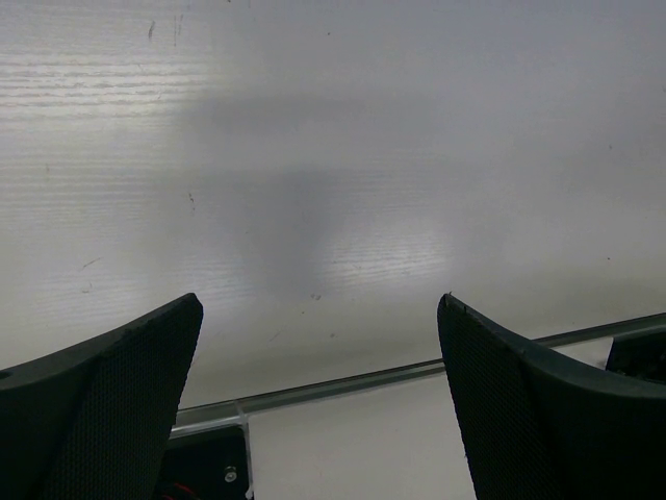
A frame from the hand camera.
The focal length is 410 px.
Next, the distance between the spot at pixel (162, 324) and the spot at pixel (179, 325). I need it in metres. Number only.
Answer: 0.012
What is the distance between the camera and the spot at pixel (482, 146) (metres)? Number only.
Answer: 0.332
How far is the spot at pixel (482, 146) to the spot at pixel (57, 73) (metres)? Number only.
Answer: 0.297
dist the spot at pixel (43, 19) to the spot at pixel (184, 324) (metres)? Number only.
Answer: 0.208
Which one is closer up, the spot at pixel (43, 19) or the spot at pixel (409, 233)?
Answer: spot at pixel (43, 19)
